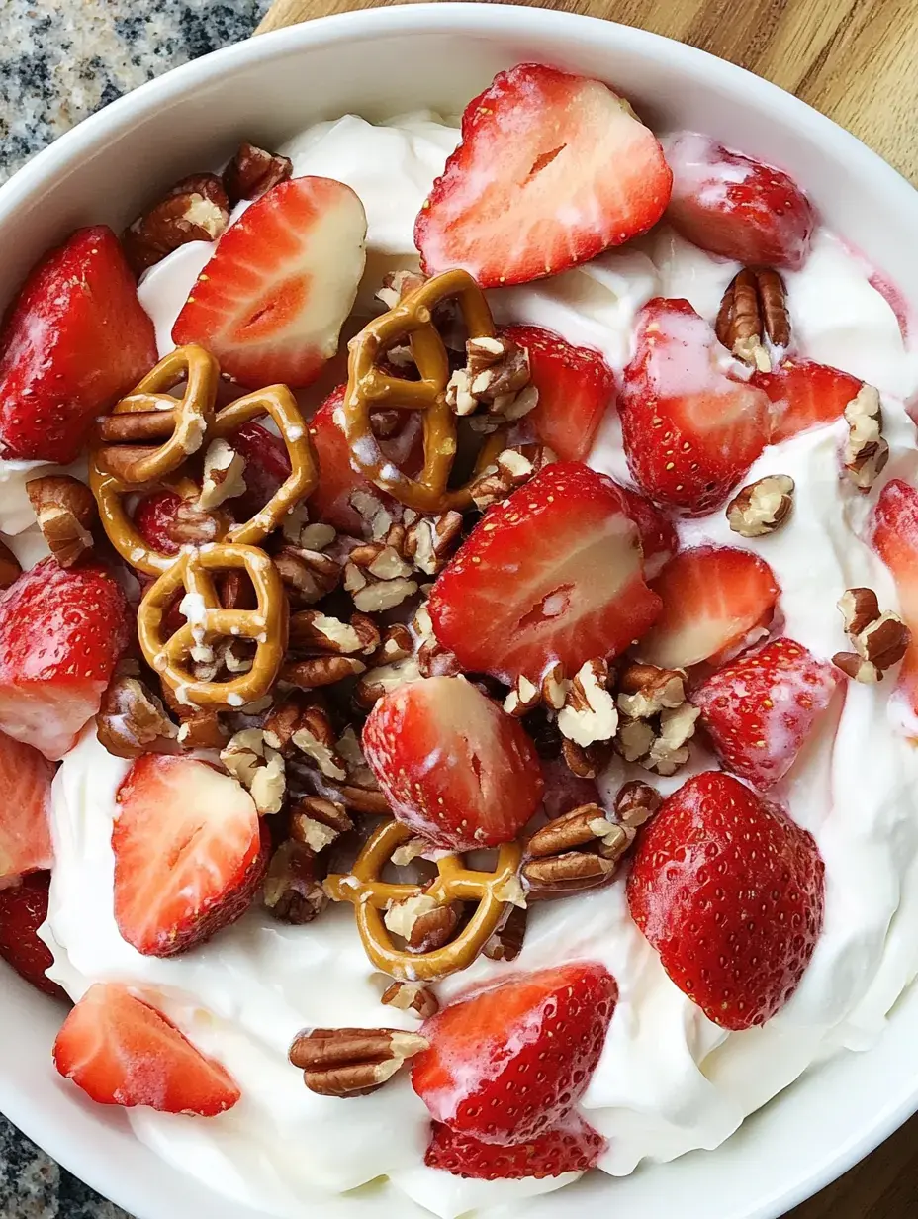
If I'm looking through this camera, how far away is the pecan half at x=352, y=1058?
311 mm
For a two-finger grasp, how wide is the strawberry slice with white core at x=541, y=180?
31 mm
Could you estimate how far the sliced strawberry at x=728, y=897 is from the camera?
300 mm
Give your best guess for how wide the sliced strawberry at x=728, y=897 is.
29 mm
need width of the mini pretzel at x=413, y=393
34 mm
